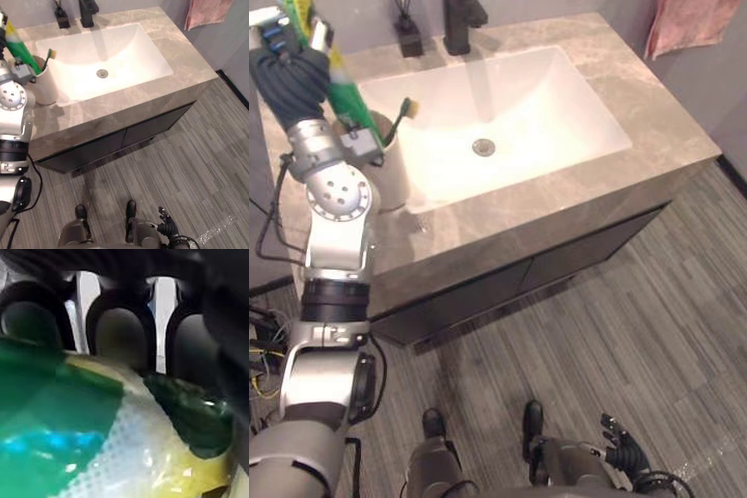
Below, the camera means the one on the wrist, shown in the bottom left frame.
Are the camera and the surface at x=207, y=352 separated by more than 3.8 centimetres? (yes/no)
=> yes
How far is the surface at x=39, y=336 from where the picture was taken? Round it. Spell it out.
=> ten centimetres
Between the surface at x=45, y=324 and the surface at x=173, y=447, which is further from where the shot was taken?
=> the surface at x=45, y=324
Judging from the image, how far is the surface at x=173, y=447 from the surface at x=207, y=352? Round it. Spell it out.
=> three centimetres
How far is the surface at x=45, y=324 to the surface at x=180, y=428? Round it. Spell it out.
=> five centimetres
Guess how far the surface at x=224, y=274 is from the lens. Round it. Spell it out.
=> six centimetres
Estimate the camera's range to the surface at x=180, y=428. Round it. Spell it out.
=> eight centimetres
